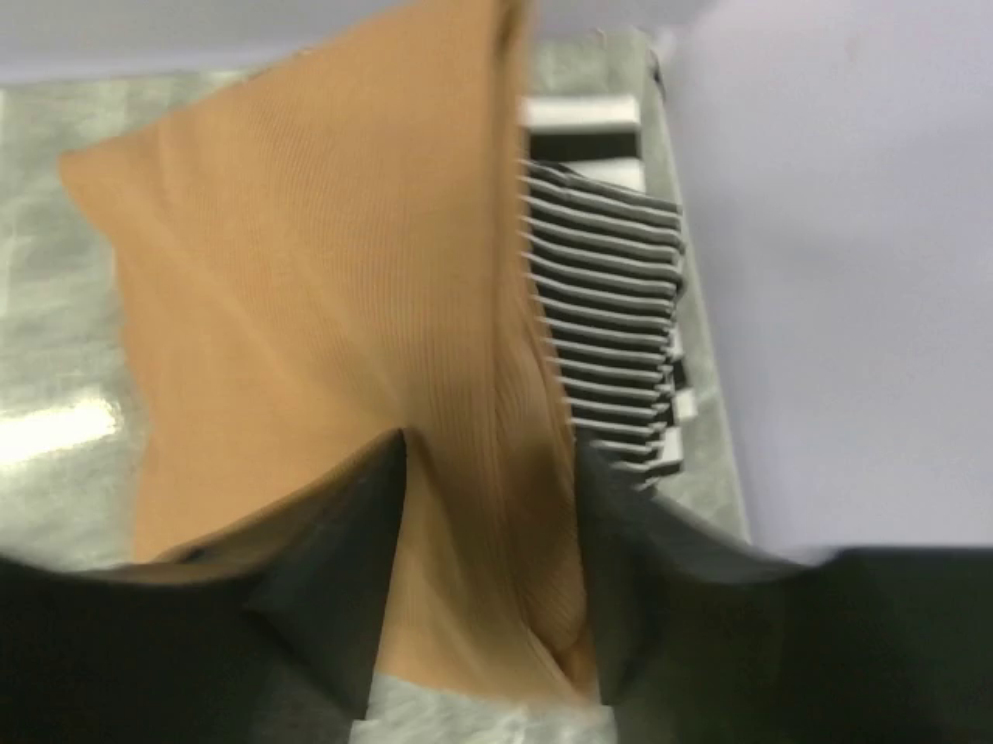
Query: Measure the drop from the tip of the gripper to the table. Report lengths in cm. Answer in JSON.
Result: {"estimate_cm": 17.2}
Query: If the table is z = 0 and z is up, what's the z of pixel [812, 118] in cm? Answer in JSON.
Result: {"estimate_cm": 7.9}
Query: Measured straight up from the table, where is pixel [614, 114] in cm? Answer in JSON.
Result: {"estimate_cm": 1.6}
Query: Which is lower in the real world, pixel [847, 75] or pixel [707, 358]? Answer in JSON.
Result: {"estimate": "pixel [707, 358]"}
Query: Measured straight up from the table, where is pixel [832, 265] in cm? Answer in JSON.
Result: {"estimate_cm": 7.8}
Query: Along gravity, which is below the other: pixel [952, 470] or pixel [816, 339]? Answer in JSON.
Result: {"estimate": "pixel [816, 339]"}
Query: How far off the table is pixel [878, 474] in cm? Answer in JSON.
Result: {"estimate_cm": 8.9}
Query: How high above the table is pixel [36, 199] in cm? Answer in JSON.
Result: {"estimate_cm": 0.0}
